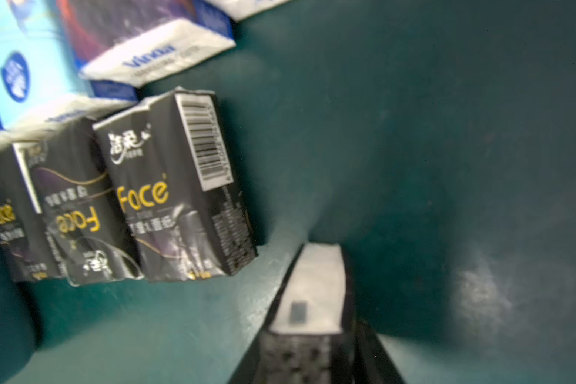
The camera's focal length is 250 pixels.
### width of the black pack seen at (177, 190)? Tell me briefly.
I'd put it at 4.5 cm.

